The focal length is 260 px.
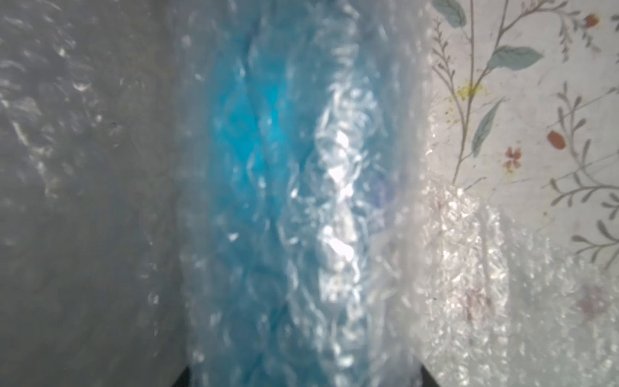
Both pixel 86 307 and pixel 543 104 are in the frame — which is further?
pixel 543 104

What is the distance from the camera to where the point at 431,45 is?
0.124 meters

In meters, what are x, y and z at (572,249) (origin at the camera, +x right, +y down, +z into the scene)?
(0.132, 0.026, 0.134)

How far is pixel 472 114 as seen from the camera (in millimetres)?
127

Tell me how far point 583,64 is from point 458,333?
0.143m

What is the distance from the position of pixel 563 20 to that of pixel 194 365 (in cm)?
21.3

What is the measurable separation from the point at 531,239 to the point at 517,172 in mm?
32

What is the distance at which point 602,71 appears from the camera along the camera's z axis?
0.444 ft

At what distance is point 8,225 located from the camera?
0.101m

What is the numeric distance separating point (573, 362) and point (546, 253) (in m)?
0.053

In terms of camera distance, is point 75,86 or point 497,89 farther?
point 497,89

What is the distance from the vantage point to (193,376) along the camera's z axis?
65 mm

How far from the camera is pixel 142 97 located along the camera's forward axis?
0.107 meters

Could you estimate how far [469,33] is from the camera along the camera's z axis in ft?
0.415

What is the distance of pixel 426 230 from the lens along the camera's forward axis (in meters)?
0.124

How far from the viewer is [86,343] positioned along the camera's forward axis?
0.105m

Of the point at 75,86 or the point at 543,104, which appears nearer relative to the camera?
the point at 75,86

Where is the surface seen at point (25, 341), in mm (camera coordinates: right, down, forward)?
(-115, 56, 102)

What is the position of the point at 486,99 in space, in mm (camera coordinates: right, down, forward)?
(87, -43, 128)

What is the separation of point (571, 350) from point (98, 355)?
0.723 ft

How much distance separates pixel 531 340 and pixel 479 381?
0.033 m
